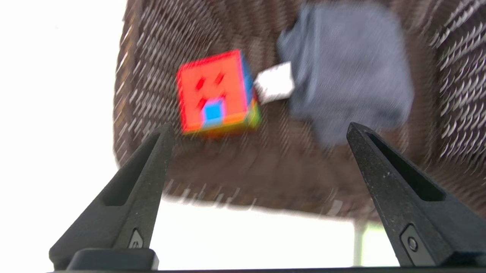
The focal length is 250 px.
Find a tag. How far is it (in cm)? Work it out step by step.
Position in the image: (275, 83)
Endpoints: (255, 88), (293, 78)
Apparent span = sqrt((293 - 255)**2 + (88 - 78)**2) = 39 px
True span ~ 3.6 cm
Depth = focal length * true span / apparent span = 250 * 3.6 / 39 = 23.1 cm
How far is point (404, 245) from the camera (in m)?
0.08
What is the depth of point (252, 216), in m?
0.26
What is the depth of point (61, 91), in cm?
34.5
